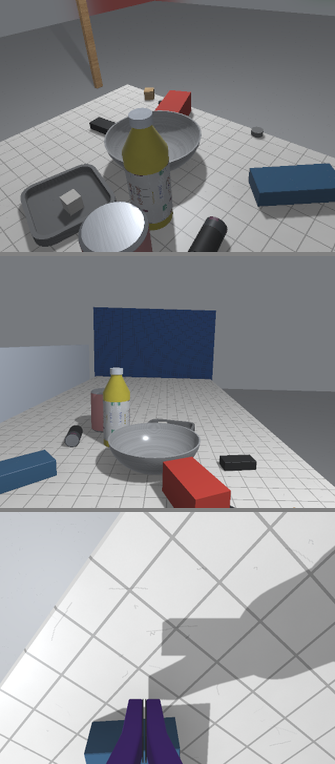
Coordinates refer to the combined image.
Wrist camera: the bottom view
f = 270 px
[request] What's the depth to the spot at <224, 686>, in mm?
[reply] 181 millimetres
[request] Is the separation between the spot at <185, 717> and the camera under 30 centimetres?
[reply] yes
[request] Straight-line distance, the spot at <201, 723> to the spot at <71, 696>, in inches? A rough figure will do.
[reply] 4 inches
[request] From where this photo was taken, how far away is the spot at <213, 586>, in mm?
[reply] 154 millimetres
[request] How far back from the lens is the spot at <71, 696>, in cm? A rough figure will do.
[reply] 17 centimetres
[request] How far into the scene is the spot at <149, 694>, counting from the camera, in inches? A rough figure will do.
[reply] 7 inches
